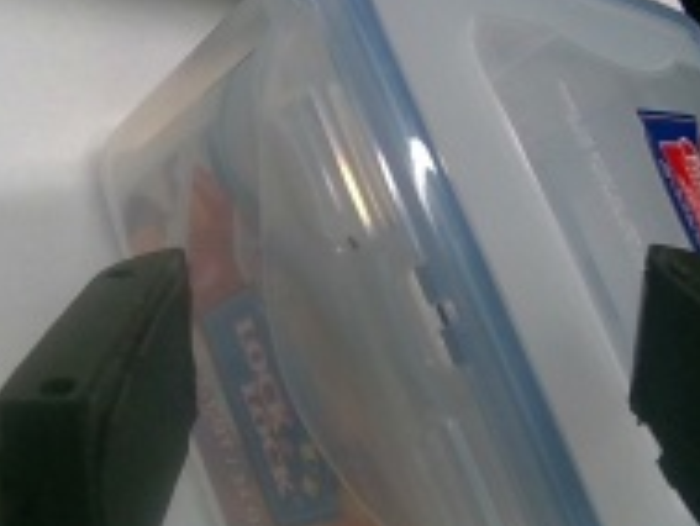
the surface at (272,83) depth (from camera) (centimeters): 10.0
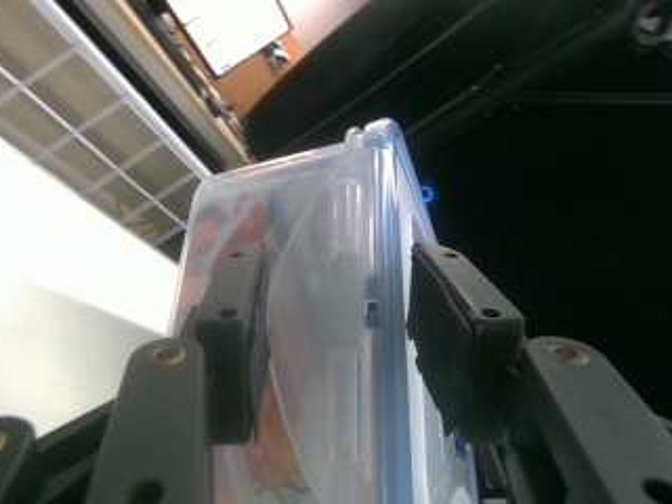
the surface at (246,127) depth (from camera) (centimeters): 213.9
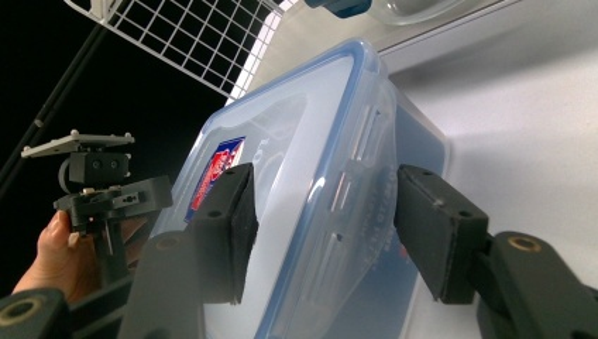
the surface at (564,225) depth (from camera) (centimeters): 9.3
